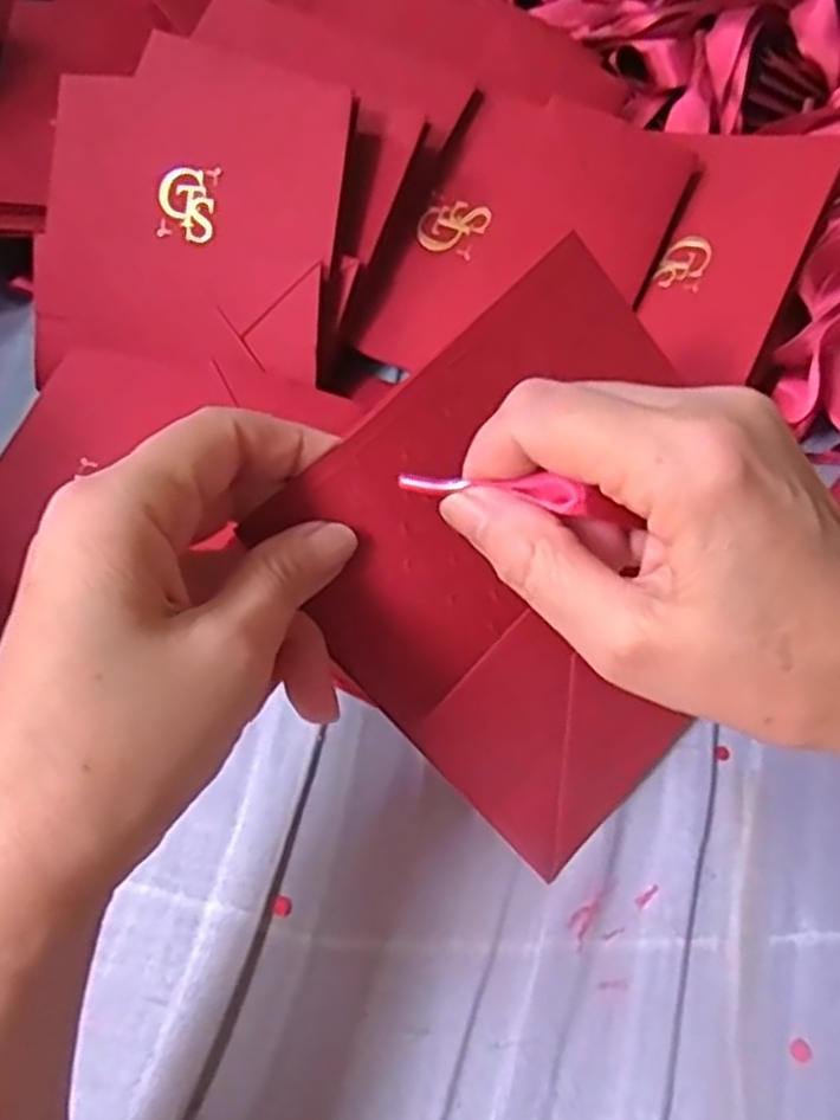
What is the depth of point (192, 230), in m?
0.36
